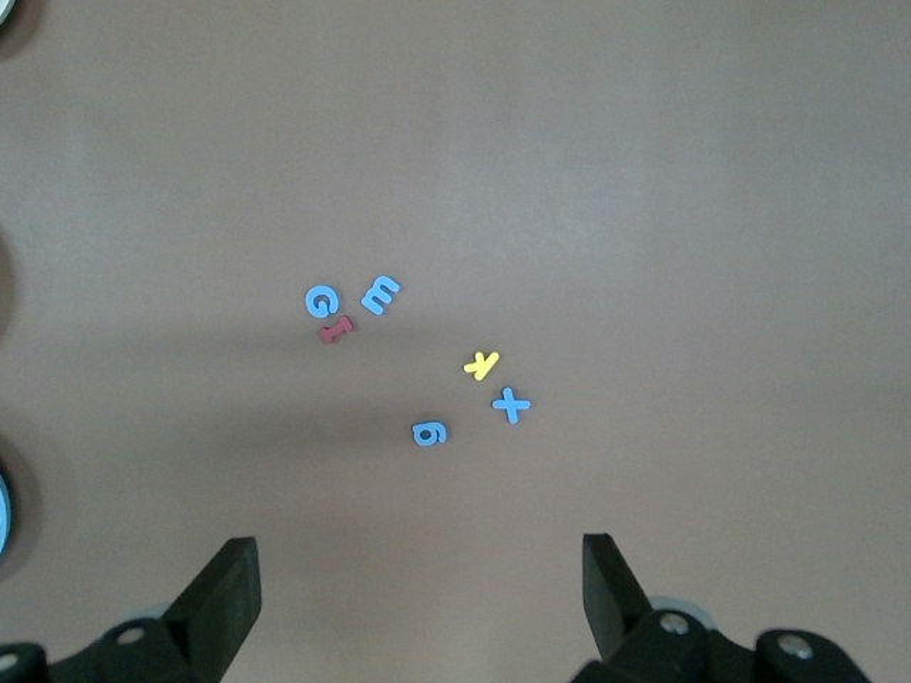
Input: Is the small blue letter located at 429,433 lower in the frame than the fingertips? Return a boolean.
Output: False.
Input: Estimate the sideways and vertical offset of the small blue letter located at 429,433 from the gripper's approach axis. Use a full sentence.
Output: The sideways and vertical offset from the gripper's axis to the small blue letter located at 429,433 is 0.015 m left and 0.078 m down.
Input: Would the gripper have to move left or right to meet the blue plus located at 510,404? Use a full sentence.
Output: The blue plus located at 510,404 is positioned to the gripper's right.
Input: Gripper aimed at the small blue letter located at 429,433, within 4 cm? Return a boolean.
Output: False
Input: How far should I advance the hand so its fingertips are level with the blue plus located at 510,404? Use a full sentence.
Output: For the fingertips to be even with the blue plus located at 510,404, the arm must advance 0.389 m.
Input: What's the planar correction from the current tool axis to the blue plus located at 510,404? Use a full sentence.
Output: To center the blue plus located at 510,404 on the tool axis, the gripper moves 0.067 m right and 0.047 m down.
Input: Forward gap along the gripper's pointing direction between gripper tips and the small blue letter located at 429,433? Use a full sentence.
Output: Counting only the direction the gripper points, the small blue letter located at 429,433 is ahead of the jaw tips by 0.394 m.
